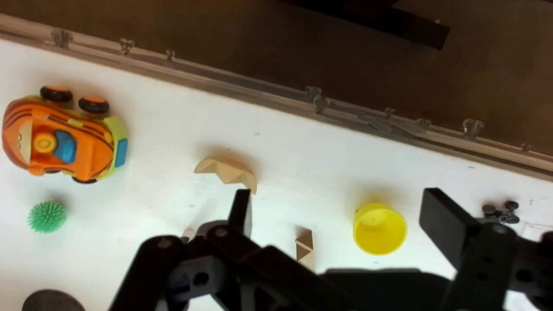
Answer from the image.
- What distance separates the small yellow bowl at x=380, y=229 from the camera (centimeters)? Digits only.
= 36.1
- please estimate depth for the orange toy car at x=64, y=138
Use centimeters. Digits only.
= 32.5
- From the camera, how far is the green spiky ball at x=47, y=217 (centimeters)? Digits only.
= 37.0
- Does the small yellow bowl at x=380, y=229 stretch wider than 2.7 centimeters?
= yes
